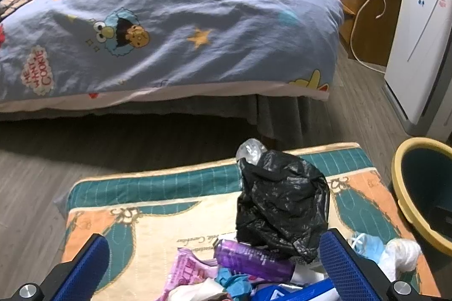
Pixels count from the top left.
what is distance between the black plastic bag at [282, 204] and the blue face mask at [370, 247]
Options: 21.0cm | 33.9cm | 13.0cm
13.0cm
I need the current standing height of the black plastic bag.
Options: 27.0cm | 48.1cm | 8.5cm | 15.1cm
8.5cm
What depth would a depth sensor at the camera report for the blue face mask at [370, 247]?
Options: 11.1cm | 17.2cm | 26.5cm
26.5cm
